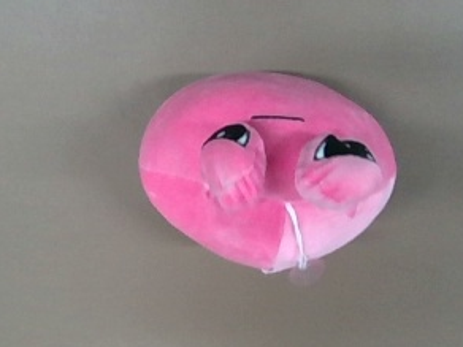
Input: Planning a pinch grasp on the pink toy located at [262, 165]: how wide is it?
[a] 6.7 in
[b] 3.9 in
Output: a
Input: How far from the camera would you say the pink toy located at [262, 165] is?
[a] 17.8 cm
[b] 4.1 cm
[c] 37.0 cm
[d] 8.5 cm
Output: c
